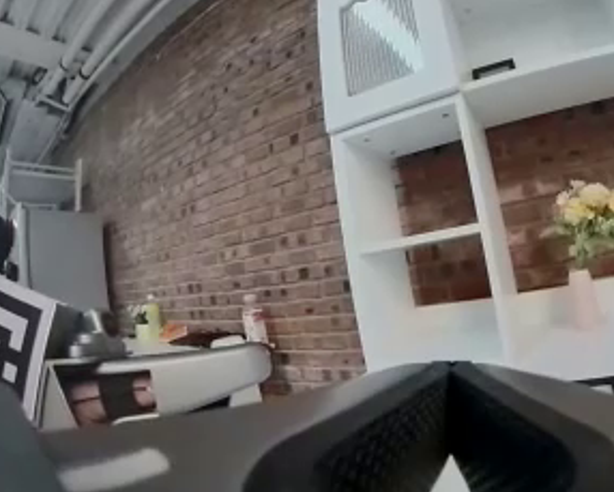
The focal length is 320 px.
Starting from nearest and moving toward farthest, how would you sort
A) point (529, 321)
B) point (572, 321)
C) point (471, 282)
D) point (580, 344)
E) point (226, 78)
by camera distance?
point (580, 344) → point (572, 321) → point (529, 321) → point (471, 282) → point (226, 78)

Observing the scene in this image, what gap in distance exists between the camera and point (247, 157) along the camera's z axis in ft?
4.311

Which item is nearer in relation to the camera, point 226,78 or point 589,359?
point 589,359

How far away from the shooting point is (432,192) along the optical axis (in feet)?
2.717

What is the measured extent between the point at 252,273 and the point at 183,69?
116.1 cm

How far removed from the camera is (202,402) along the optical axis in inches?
7.95

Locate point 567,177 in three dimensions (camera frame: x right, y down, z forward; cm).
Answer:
(61.0, -15.8, 59.1)

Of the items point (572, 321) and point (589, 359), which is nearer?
point (589, 359)

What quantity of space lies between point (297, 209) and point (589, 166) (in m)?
0.916

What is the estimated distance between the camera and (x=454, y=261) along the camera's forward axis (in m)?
0.805

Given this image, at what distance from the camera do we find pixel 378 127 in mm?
607

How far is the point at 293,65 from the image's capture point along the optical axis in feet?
3.803

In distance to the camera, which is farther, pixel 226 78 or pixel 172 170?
pixel 172 170

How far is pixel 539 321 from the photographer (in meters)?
0.601

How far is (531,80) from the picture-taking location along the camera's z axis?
0.424 meters

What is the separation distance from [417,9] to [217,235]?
45.96 inches

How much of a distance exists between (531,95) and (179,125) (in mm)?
1630

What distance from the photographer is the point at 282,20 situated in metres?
1.207

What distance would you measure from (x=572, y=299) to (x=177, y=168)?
1.714m

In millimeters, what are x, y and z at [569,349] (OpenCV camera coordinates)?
(424, 200, 424)

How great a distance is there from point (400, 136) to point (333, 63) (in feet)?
0.715

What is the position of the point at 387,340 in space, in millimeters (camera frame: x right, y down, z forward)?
(160, 205, 683)

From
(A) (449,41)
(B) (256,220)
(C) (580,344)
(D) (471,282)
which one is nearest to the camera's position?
(C) (580,344)
